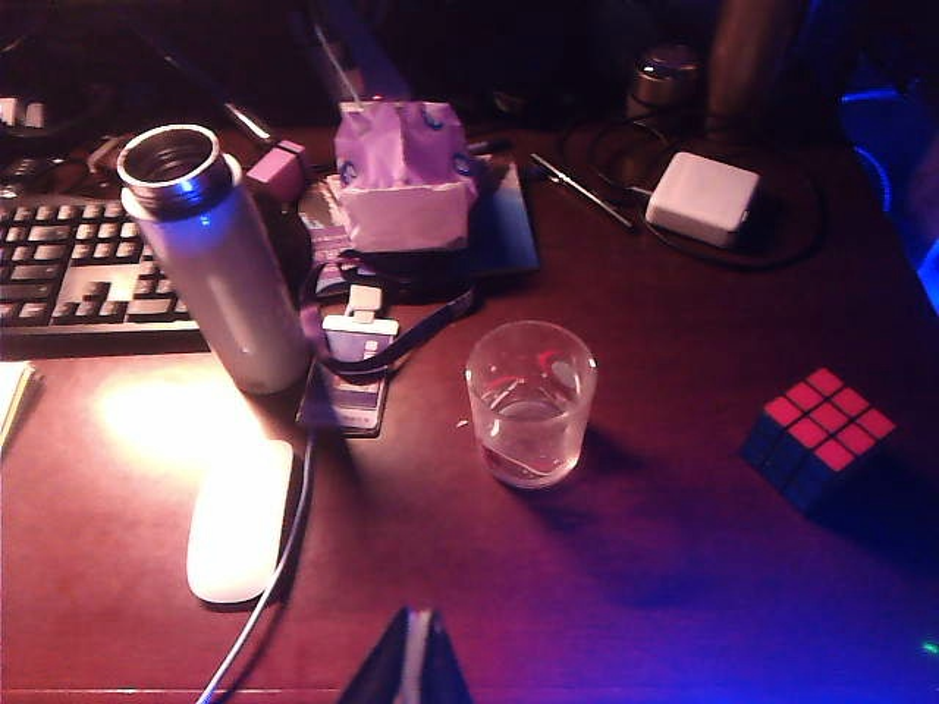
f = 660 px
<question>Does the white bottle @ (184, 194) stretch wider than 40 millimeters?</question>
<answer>Yes.</answer>
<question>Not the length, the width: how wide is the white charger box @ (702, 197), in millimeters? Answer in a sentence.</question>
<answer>From the image, the width of the white charger box @ (702, 197) is estimated at 79 millimeters.</answer>
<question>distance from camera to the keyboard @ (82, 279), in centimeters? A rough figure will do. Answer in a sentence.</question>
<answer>From the lens, the keyboard @ (82, 279) is about 56 centimeters away.</answer>
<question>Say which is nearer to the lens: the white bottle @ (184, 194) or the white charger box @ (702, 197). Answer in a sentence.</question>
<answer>Of the white bottle @ (184, 194) and the white charger box @ (702, 197), the lower depth value goes to the white bottle.</answer>
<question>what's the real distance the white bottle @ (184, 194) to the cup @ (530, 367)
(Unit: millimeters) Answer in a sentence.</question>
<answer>The 3D distance between the white bottle @ (184, 194) and the cup @ (530, 367) comes to 238 millimeters.</answer>
